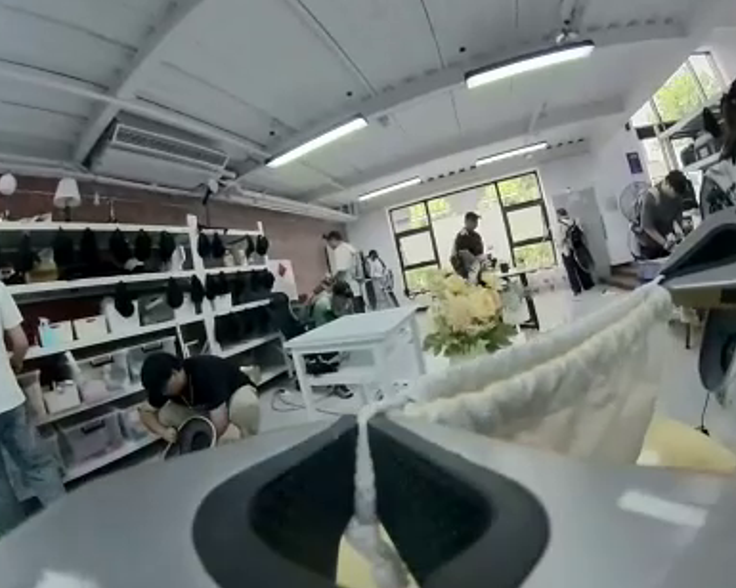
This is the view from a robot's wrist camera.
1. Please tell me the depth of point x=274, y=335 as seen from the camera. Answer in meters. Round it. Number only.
3.5
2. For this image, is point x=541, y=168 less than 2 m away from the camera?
No.
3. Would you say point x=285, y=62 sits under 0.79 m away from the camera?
No.
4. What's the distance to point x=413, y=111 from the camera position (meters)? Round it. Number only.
3.1
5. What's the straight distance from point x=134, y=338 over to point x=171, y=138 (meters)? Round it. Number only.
1.8
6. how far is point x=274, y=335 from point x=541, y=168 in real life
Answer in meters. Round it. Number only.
5.6
